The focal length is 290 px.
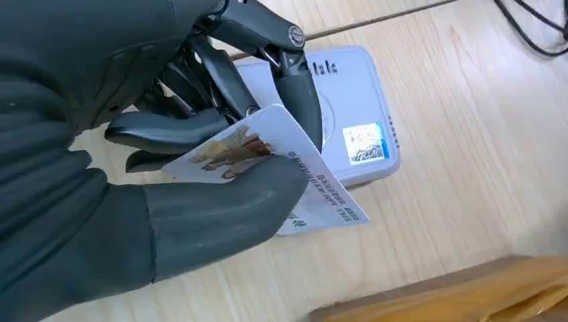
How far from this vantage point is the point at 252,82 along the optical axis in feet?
0.581

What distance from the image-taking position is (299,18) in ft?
0.749

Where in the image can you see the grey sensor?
[355,121]

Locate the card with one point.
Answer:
(280, 135)

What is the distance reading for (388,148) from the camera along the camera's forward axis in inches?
7.60
